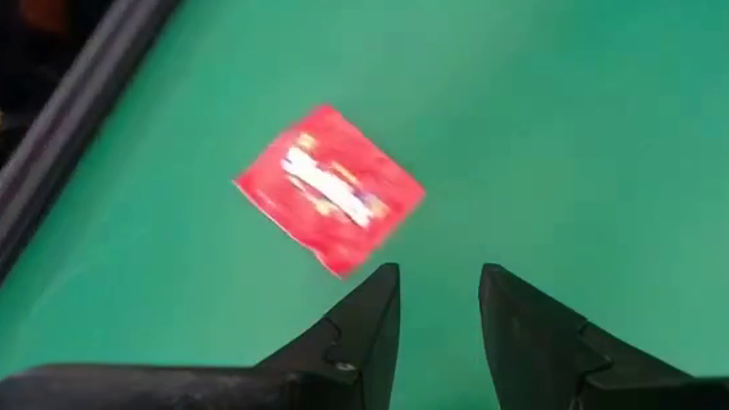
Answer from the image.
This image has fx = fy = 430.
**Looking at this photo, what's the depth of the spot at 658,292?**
24.2 cm

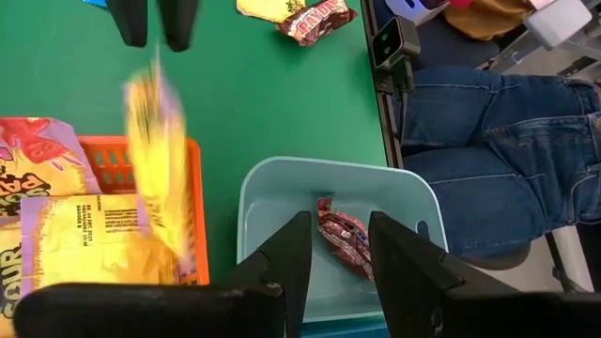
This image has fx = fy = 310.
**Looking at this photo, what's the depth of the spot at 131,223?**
19.0 cm

